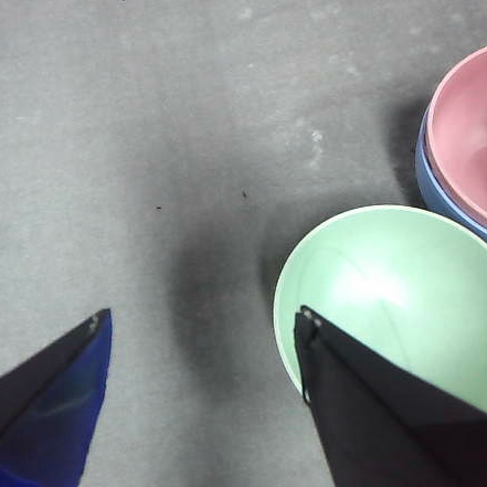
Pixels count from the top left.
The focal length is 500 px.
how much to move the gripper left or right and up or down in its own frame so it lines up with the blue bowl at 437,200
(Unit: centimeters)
16.2 centimeters right, then 3.6 centimeters down
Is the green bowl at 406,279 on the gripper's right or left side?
Right
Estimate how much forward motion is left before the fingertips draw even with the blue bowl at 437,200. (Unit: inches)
8.6 inches
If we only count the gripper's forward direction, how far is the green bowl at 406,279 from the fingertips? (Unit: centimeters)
20.8 centimeters
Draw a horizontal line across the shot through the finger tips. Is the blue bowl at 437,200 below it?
No
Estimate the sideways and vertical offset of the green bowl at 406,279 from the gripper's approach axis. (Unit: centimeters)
14.4 centimeters right, then 9.3 centimeters down
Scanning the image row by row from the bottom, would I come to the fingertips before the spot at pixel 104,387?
No
